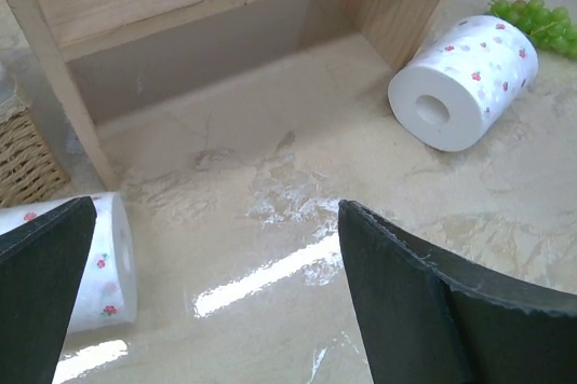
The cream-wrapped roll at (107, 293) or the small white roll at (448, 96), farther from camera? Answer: the small white roll
